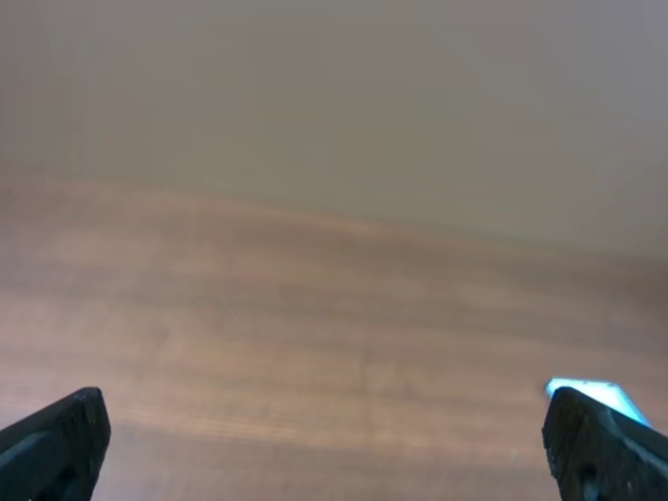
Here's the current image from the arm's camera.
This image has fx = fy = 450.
Of the spot at 638,156 and the spot at 393,418, the one with the larger depth is the spot at 638,156.
Of the spot at 544,323 and the spot at 626,223, the one with the larger depth is the spot at 626,223.
Of the spot at 562,234 and the spot at 394,91, the one with the larger depth is the spot at 562,234.
